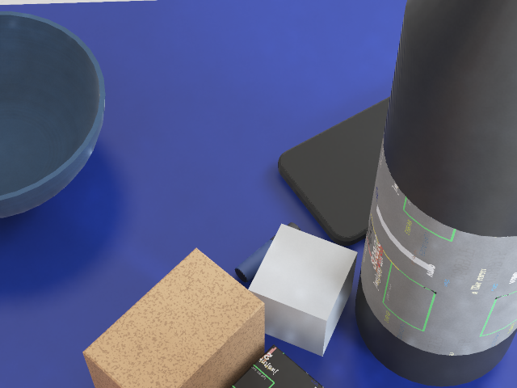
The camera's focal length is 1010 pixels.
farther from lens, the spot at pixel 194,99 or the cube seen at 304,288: the spot at pixel 194,99
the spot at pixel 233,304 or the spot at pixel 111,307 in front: the spot at pixel 233,304
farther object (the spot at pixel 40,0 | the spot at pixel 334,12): the spot at pixel 40,0
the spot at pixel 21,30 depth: 61 cm
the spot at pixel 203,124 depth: 63 cm
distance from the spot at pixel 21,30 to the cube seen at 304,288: 24 cm
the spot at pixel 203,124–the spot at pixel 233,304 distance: 18 cm
